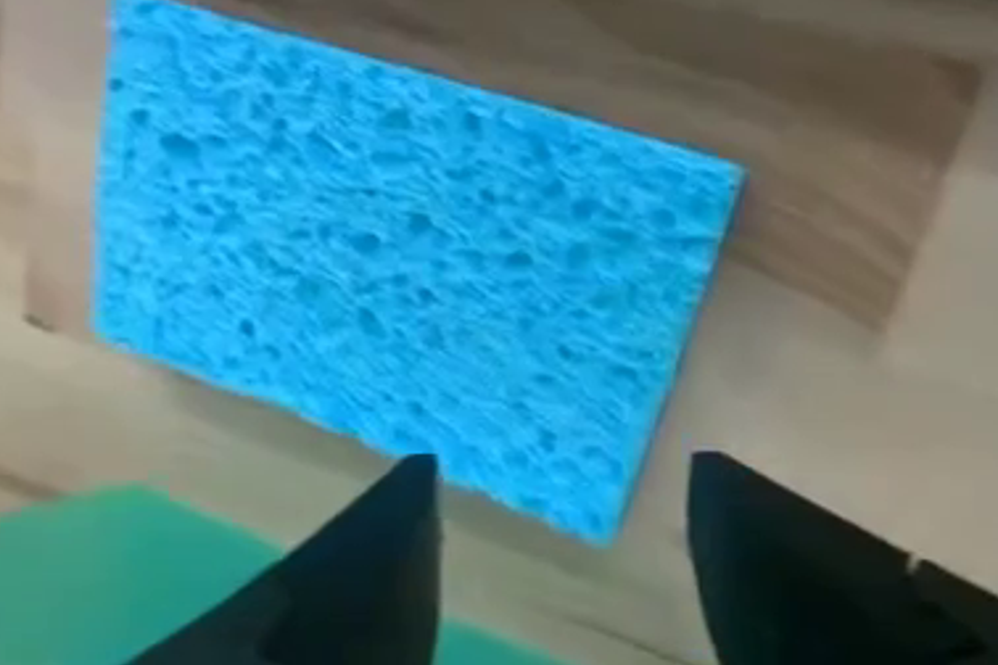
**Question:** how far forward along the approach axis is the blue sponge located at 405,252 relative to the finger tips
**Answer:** The gripper's remaining advance to be level with the blue sponge located at 405,252 is 0.035 meters.

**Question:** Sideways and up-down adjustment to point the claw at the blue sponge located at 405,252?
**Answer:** Depth aside, aligning with the blue sponge located at 405,252 needs a move of 0.026 meters to the left and 0.024 meters up.

